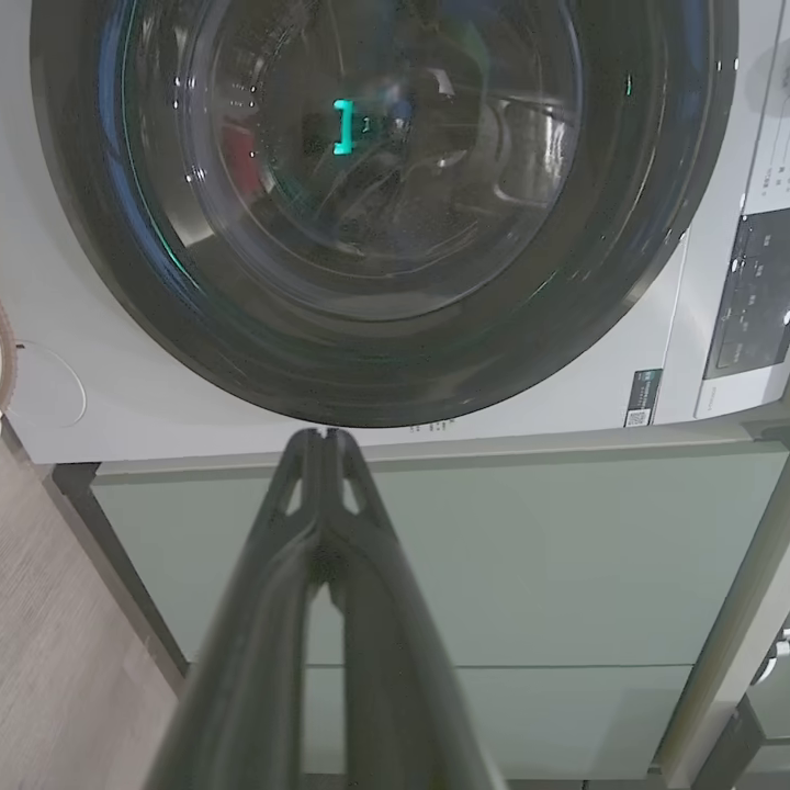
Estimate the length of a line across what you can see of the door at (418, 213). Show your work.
Real size ≈ 46.9 cm
Endpoints: (66, 213), (693, 213)
Apparent size = 693 − 66 = 627 px
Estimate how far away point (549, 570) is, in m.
0.645
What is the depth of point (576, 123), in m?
0.385
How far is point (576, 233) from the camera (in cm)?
41.6
